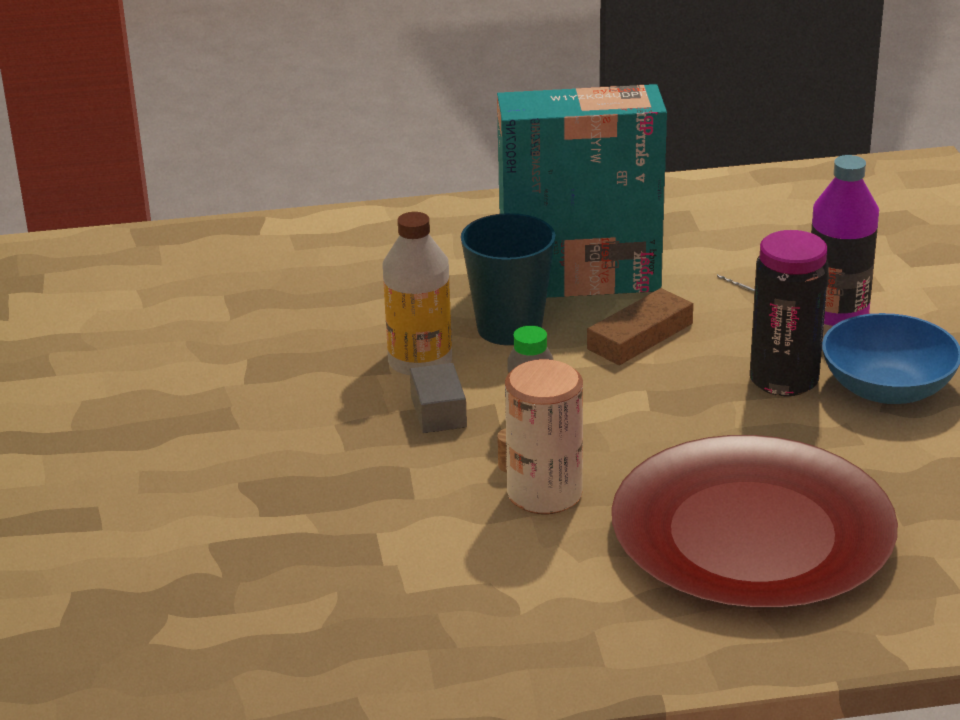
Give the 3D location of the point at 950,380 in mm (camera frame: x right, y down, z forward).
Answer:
(446, 19, 1858)

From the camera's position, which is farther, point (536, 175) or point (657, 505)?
point (536, 175)

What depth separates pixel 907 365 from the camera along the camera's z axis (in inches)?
73.70

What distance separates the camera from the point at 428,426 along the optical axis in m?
1.800

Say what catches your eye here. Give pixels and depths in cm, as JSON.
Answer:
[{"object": "box", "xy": [589, 182], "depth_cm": 193.5}, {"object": "block", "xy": [438, 398], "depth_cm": 179.3}]

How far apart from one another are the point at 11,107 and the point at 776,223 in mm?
1564

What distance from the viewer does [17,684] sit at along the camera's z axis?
1.529 metres

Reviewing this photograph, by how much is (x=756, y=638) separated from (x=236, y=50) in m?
3.297

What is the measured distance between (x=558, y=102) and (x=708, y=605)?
0.572 metres

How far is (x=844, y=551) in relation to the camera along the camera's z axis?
1631mm

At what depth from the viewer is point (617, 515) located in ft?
5.454

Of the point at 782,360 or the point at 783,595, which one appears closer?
the point at 783,595

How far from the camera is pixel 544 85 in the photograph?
14.454 ft

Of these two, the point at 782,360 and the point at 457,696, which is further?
the point at 782,360

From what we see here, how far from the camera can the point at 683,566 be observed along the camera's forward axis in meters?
1.618

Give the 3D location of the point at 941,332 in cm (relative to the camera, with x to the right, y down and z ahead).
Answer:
(43.7, -2.6, 185.6)

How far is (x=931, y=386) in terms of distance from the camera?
1785 millimetres

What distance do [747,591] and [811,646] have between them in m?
0.072
